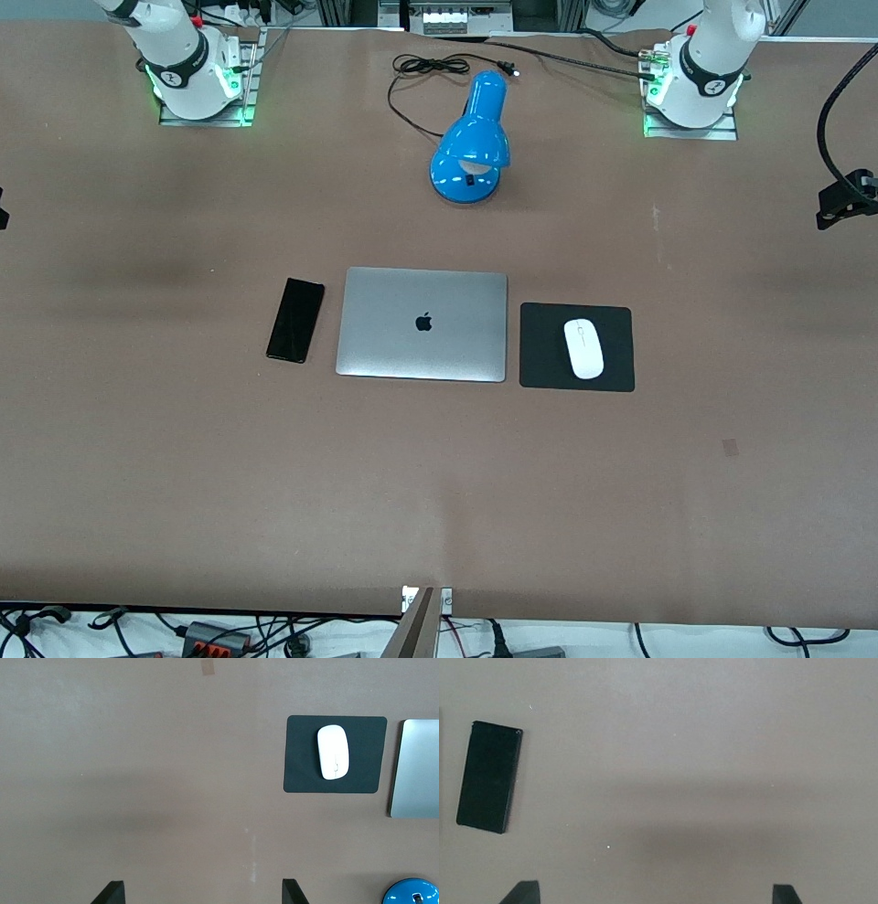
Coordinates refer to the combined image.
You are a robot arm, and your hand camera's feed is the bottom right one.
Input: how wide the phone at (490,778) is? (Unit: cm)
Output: 7.6 centimetres
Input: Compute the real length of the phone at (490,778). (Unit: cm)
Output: 15.5 centimetres
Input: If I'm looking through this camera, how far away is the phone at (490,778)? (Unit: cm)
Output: 57.1 centimetres
